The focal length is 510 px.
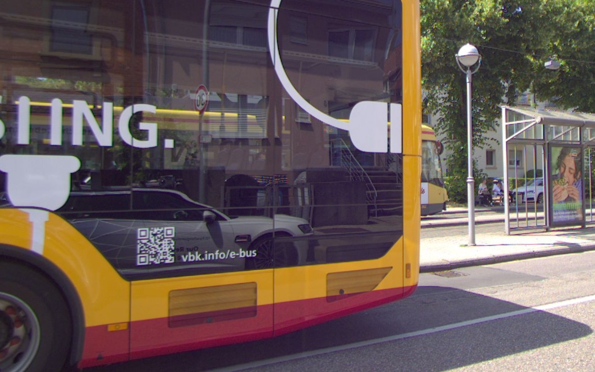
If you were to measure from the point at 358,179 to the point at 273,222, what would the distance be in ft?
2.96

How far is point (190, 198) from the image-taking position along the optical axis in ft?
12.3

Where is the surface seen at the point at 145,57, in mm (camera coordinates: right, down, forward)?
(-1547, -1281, 5442)

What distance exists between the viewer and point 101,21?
3717 millimetres

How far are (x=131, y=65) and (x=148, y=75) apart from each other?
2154 millimetres

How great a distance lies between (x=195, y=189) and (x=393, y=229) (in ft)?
5.55

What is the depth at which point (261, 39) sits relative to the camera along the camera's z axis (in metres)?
3.92

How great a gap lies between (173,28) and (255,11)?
617mm

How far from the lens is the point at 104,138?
141 inches

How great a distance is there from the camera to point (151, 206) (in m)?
3.67

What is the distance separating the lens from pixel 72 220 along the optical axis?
11.5 feet

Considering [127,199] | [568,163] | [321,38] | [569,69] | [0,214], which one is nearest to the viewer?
[0,214]

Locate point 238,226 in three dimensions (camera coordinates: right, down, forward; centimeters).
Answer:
(-43, 28, 392)

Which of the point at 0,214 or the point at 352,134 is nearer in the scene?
the point at 0,214

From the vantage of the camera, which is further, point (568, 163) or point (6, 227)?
point (568, 163)

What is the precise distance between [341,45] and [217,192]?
1.65 meters

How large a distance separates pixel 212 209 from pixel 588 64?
28.4 metres

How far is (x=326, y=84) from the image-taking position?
5669 millimetres

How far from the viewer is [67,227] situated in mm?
3439

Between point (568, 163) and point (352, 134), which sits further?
point (568, 163)

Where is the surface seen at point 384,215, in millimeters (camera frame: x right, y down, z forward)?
(765, 245, 4441)

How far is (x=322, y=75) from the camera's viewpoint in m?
5.62

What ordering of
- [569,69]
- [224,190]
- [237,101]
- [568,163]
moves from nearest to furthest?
1. [224,190]
2. [237,101]
3. [568,163]
4. [569,69]
